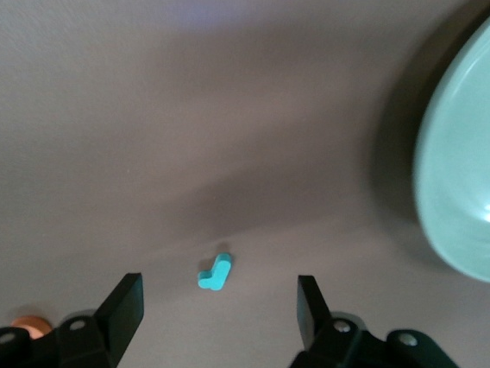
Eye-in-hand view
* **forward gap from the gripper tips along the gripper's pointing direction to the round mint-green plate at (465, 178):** 41 mm
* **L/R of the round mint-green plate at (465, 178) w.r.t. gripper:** right
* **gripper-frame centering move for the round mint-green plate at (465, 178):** right by 145 mm, up by 48 mm
